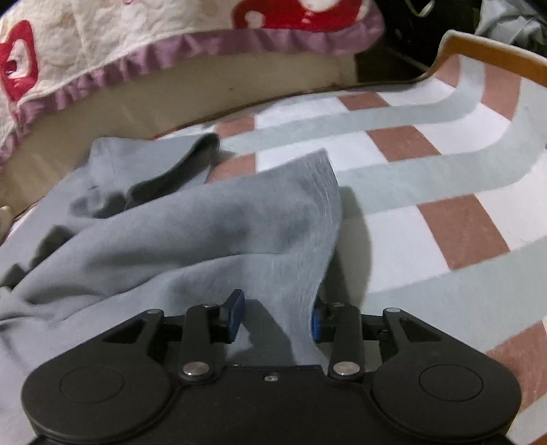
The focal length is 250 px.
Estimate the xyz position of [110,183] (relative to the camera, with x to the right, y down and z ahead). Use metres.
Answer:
(-0.200, -0.067, 0.270)

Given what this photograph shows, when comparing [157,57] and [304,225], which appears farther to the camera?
[157,57]

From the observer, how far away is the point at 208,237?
6.57 inches

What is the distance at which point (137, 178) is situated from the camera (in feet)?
0.877

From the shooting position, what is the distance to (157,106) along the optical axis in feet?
1.302

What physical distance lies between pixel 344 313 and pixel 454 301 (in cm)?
10.3

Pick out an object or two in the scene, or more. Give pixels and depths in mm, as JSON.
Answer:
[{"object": "checked rug", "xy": [427, 178], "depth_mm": 203}, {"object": "frilled quilt", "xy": [102, 61], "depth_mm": 293}]

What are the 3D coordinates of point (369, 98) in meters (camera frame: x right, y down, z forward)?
(0.158, -0.217, 0.336)

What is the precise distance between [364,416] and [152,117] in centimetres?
51.7

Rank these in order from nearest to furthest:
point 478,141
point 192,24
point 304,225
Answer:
point 304,225
point 478,141
point 192,24

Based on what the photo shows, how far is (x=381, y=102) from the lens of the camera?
0.320 m

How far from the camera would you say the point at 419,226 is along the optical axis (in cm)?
17.5

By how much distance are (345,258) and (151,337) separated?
14.0 centimetres

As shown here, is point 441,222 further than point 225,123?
No

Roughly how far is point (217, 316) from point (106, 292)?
133 mm

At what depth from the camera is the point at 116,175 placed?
282 millimetres

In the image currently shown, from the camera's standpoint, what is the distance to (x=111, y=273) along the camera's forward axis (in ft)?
0.556

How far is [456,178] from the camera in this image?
19.3cm
